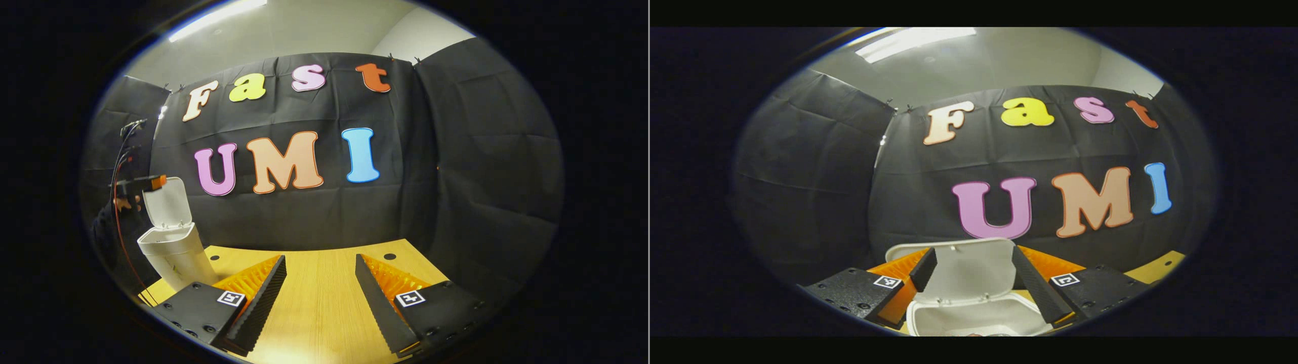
Prompt: How far from the camera would you say the raised lid at pixel column 971, row 268 is (millimetres)?
Response: Looking through the camera, the raised lid at pixel column 971, row 268 is about 204 mm away.

Prompt: Tell me the distance from the camera to point column 873, row 249. In millimetres, please.
Response: From the look of it, point column 873, row 249 is 637 mm from the camera.

Prompt: Point column 901, row 131 from the raised lid at pixel column 971, row 268, distance (millimetres)?
Response: The real-world distance between point column 901, row 131 and the raised lid at pixel column 971, row 268 is approximately 848 mm.

Prompt: Report the depth value at point column 1043, row 145. In millimetres, please.
Response: The camera sees point column 1043, row 145 at a depth of 543 mm.

Prompt: Depth estimate for point column 987, row 132, please. In millimetres, please.
Response: The camera sees point column 987, row 132 at a depth of 635 mm.

